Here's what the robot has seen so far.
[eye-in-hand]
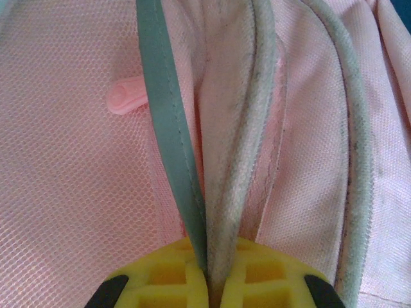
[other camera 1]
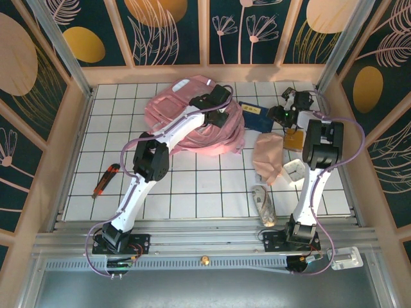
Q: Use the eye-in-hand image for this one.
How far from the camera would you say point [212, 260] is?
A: The camera is 7.2 cm from point [212, 260].
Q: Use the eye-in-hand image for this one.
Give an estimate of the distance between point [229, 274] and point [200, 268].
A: Roughly 0.8 cm in a straight line.
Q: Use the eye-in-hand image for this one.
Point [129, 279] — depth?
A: Point [129, 279] sits about 6.2 cm away.
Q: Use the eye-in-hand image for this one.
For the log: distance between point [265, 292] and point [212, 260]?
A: Around 1.8 cm.
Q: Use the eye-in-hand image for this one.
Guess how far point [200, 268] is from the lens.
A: 6.8 cm, roughly.
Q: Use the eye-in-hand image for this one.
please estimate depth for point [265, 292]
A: Approximately 5.9 cm.
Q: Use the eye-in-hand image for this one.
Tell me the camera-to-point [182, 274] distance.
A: Close to 7.0 cm.
